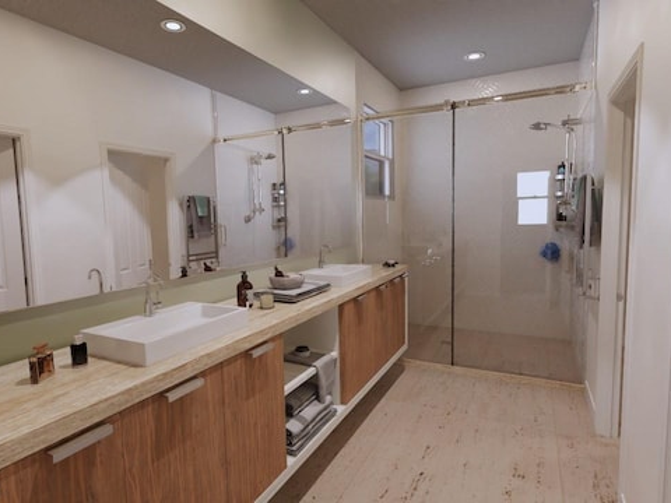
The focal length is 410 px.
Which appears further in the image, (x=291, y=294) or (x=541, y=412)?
(x=541, y=412)

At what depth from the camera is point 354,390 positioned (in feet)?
8.11

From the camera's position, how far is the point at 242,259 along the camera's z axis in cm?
238

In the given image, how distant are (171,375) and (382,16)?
2905 millimetres

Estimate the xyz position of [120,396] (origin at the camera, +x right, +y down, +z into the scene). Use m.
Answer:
(-0.56, 0.38, 1.05)

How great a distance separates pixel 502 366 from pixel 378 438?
1.57m

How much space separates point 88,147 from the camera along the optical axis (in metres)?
1.50

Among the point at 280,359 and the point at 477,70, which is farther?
the point at 477,70

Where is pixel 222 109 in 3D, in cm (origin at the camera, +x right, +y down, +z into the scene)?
(-60, -75, 217)

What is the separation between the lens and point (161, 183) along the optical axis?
1823mm

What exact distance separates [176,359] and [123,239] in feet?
2.20

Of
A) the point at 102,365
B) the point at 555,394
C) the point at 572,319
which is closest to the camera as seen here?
the point at 102,365

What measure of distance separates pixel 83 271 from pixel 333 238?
6.84ft

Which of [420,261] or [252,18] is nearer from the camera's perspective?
[252,18]

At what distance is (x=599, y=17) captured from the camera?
9.26 feet

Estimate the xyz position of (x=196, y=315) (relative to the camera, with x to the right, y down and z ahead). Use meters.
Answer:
(-0.61, 0.28, 1.79)

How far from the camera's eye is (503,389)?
3.24m

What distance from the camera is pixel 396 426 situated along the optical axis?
264 cm

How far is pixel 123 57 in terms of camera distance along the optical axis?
1.63 meters

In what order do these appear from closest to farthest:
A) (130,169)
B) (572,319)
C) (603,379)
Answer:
(130,169)
(603,379)
(572,319)

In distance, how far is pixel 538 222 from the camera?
376cm

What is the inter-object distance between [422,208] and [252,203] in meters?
2.09

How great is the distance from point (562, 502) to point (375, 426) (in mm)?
1055
